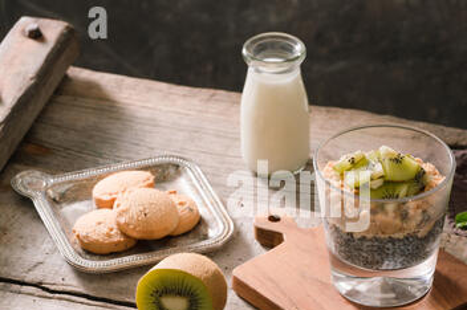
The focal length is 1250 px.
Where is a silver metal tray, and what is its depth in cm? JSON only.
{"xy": [80, 202], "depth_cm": 91.3}
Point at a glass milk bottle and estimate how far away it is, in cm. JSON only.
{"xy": [275, 105], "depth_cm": 92.6}
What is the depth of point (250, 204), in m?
0.93
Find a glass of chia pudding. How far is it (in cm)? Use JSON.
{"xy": [384, 211], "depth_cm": 76.0}
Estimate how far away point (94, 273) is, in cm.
85.4
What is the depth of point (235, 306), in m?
0.83
